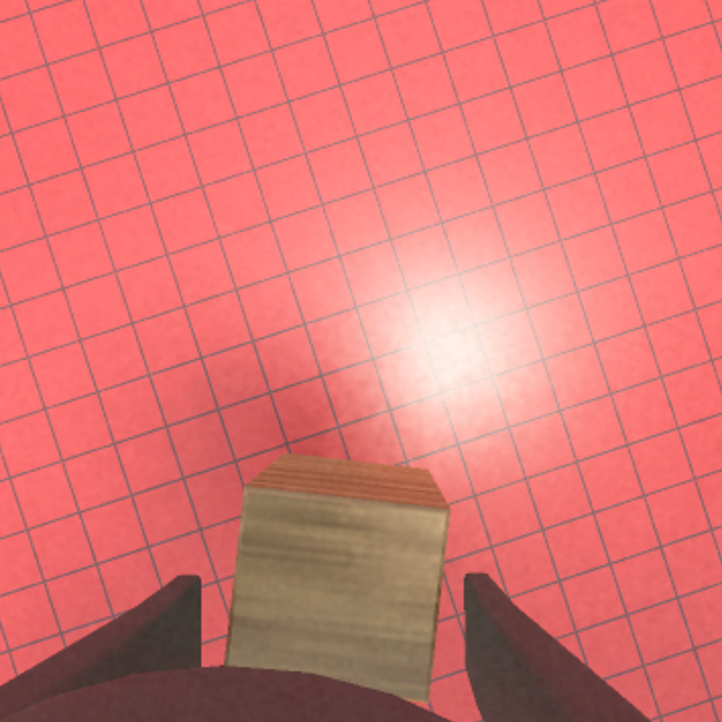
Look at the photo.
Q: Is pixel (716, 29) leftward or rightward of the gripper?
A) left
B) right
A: B
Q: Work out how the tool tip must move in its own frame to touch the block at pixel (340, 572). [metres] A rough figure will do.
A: 0.00 metres right, 0.01 metres up, 0.00 metres back
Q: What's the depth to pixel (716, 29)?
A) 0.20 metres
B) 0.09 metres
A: A
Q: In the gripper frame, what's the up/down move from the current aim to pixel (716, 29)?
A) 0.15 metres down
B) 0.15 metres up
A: B
